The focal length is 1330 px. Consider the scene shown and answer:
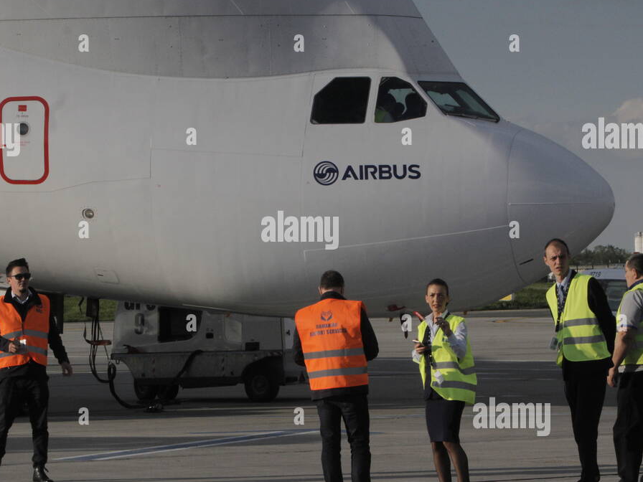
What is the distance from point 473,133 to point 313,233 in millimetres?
2422

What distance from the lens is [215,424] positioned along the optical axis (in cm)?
1876

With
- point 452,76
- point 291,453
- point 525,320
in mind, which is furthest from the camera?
point 525,320

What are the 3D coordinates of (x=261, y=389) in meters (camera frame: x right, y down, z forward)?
(-0.99, 2.45, 21.95)

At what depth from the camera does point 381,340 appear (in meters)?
46.7

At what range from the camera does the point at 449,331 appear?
11.7 m

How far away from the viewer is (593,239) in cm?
1717

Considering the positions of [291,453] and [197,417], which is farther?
[197,417]

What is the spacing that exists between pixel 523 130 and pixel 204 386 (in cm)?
703

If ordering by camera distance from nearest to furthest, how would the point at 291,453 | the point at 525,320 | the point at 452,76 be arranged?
the point at 291,453 → the point at 452,76 → the point at 525,320

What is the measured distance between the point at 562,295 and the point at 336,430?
97.5 inches

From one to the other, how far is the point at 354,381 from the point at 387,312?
651 cm

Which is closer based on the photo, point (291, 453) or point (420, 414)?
point (291, 453)

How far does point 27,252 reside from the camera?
18.2 m

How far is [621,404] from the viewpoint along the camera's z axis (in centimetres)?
1226

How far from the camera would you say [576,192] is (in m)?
16.9

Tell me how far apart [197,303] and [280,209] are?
6.68ft

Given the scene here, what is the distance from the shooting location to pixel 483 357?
34.9 meters

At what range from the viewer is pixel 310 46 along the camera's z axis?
699 inches

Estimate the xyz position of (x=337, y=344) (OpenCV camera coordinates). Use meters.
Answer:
(0.14, 0.90, 11.54)

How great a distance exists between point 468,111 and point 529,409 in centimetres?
537

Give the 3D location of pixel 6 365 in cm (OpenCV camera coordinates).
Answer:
(-319, 126, 1344)
